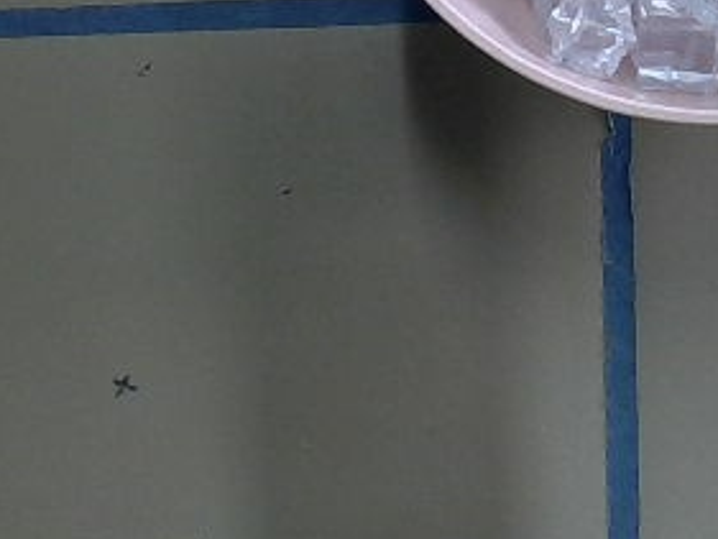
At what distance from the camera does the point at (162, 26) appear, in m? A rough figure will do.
0.41
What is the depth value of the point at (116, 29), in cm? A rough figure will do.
41
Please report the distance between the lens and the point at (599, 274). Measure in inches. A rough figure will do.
15
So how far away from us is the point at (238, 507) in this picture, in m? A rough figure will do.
0.41
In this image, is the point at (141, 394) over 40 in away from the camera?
No.
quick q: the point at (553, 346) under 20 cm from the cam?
No.
